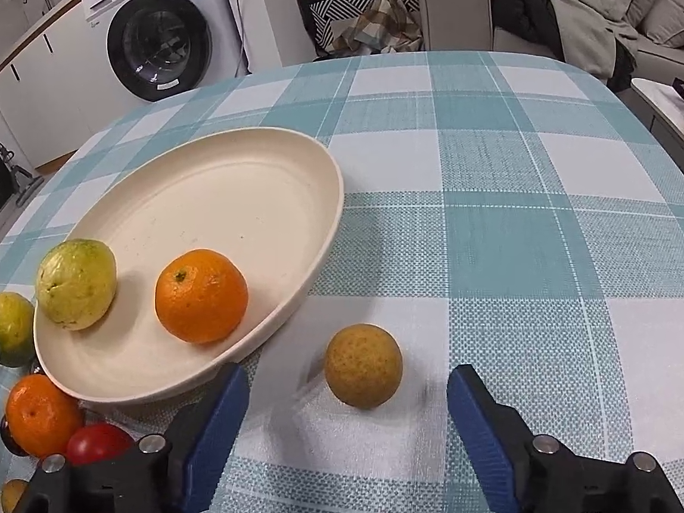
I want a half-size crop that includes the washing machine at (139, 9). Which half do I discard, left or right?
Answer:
right
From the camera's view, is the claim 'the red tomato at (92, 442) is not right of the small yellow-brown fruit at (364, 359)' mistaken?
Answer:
no
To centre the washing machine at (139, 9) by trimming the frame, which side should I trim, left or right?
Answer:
right
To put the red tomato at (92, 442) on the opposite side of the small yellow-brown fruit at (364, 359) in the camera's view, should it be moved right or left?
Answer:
right
